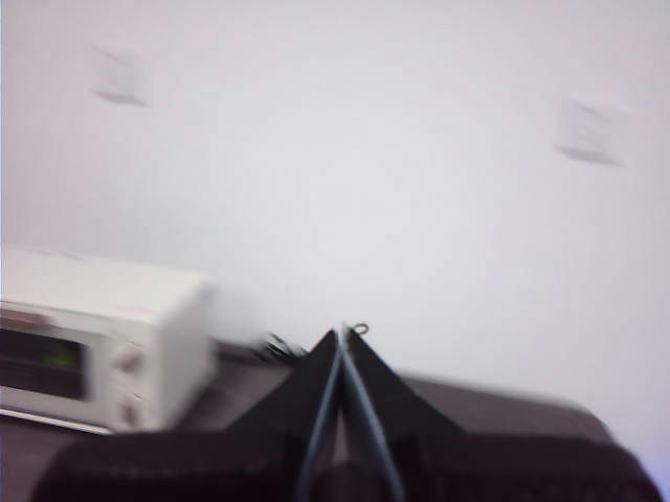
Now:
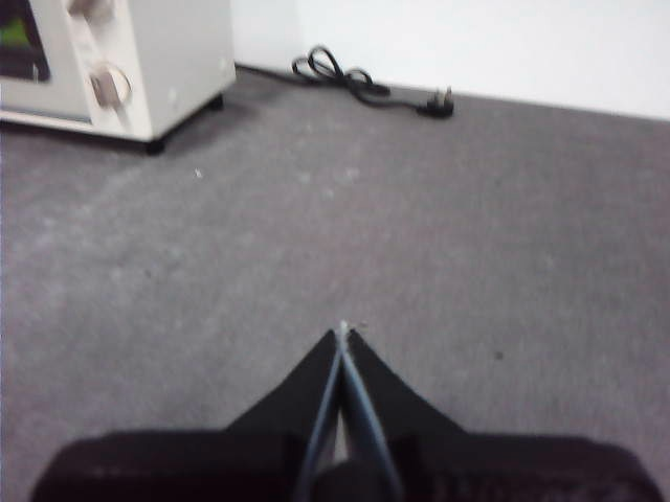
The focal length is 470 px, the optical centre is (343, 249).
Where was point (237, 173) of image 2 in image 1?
hidden
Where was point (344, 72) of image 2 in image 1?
[294, 354]
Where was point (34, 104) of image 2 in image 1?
[68, 414]
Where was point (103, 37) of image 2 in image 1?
[134, 380]
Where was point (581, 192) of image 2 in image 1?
hidden
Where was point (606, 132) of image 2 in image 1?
[479, 411]
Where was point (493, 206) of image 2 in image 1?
hidden
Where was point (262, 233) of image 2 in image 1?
out of view
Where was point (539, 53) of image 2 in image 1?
[430, 348]
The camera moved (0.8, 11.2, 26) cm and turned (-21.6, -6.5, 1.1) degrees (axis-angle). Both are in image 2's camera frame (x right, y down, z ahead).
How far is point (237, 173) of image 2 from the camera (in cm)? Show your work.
In image 1: hidden, so can't triangulate
Depth ≈ 47.2 cm
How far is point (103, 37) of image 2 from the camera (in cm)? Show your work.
In image 1: (134, 380)
Lens distortion: small
Without the rotation = (134, 380) rotated by (21.6, 6.5, -1.1) degrees = (202, 201)
Disparity in y = 201 - 37 = 164 px
Pixels from centre = 201 - 249 = -48 px
Depth = (focal length × move down - pixels from centre × move ahead) / disparity = (470 × 11.2 - (-48) × 26) / 164 = (5264 - (-1248)) / 164 = 6512 / 164 = 39.7 cm
